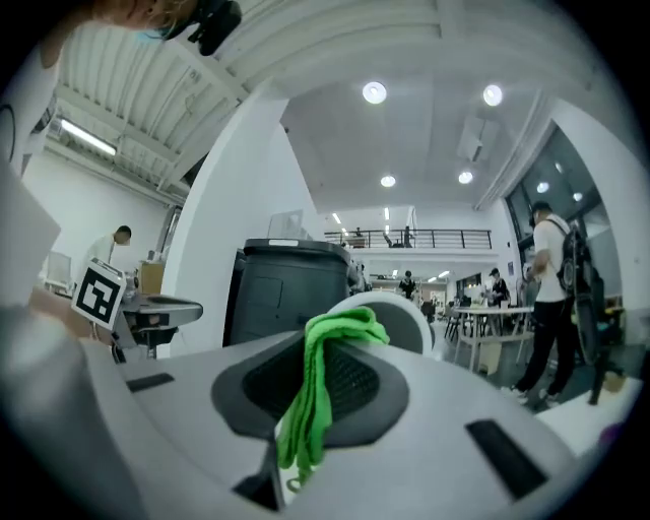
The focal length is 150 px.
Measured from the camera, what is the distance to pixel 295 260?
63.8cm

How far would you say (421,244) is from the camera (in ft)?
15.456

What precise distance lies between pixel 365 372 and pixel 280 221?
7.058 ft

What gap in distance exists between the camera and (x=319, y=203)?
242.09 inches

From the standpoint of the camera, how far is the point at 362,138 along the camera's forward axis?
3506 mm

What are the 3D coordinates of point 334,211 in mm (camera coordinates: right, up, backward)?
(691, 1927, -6045)

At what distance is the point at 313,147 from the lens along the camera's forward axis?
13.406ft

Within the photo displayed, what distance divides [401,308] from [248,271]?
659 mm

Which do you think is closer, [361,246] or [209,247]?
[209,247]

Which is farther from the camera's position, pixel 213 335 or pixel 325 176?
pixel 325 176

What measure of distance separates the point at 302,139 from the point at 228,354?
5281 millimetres

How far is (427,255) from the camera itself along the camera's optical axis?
14.594 feet

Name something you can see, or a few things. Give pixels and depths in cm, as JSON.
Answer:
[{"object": "cloth", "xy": [317, 397], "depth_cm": 8.9}]

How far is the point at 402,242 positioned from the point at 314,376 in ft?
19.748

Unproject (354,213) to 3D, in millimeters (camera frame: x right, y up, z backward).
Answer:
(1515, 1843, -5982)

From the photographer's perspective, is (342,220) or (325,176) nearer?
(325,176)

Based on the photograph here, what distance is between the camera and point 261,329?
0.591 metres

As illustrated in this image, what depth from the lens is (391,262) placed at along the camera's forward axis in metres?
5.141
